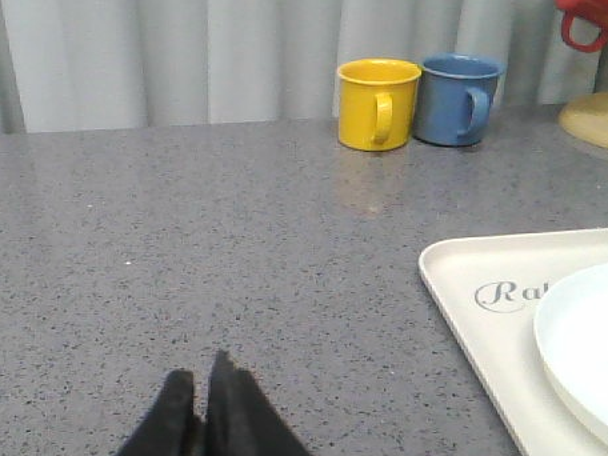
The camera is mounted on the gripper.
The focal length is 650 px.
Question: Is the measured width of the yellow mug at (376, 87) below 12 cm?
Answer: Yes

Question: Looking through the camera, how would the tray at (486, 283) have to move, left/right, up/down and forward/back, to end up at the yellow mug at (376, 87)? Report lengths in centimetres.
Answer: 3.1 cm left, then 17.1 cm up, then 16.0 cm forward

Question: What horizontal direction, left or right, takes the plate at (587, 316) to the yellow mug at (376, 87) in this picture?
Answer: Left

